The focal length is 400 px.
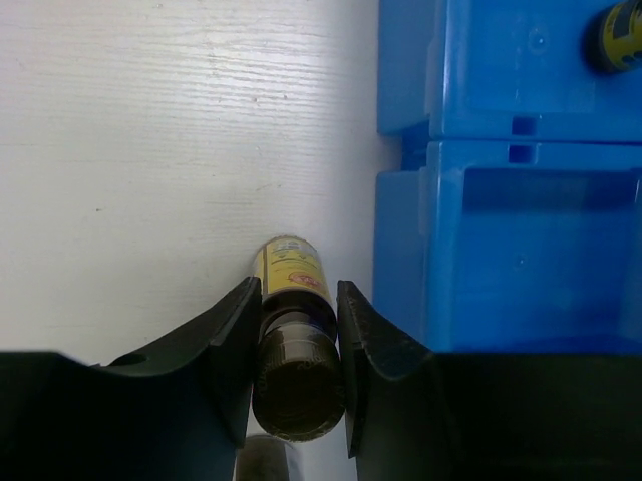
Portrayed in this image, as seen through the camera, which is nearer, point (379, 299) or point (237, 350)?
point (237, 350)

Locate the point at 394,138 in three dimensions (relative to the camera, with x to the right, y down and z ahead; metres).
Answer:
(0.054, -0.070, 0.259)

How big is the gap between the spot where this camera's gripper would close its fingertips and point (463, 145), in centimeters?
8.4

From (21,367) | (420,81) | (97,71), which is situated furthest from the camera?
(97,71)

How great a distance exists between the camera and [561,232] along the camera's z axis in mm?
291

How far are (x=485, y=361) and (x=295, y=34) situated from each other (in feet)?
0.817

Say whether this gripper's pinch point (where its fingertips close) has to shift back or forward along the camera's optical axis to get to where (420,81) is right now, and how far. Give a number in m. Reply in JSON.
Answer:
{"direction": "forward", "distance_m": 0.025}

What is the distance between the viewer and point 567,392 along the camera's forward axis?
32 millimetres

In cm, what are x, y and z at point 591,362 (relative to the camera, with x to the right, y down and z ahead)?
(2.4, 1.0, 3.3)

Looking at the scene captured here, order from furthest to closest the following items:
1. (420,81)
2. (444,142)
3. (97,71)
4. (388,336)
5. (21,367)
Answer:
(97,71) > (420,81) > (444,142) > (388,336) > (21,367)

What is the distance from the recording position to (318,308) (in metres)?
0.146

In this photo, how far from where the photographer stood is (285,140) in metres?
0.249

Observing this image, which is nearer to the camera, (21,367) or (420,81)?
(21,367)

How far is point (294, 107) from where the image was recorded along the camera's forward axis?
246 millimetres

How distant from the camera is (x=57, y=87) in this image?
223 millimetres

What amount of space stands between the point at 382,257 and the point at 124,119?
176mm

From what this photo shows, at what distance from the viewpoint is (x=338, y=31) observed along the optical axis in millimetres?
243

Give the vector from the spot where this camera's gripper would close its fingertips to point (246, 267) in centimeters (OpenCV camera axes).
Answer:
(-3.9, -0.2, 10.9)

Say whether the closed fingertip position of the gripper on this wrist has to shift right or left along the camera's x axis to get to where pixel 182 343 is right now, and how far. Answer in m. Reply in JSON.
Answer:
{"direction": "left", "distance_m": 0.023}

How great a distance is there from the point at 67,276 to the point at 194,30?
16.7 cm

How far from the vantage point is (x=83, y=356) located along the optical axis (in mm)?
250

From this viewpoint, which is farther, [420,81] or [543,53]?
[543,53]

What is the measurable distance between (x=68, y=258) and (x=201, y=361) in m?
0.208

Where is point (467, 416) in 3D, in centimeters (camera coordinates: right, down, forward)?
(1.4, 1.5, 3.4)

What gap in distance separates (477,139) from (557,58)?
6.94 inches

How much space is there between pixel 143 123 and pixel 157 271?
9.0cm

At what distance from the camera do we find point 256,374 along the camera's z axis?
0.116 metres
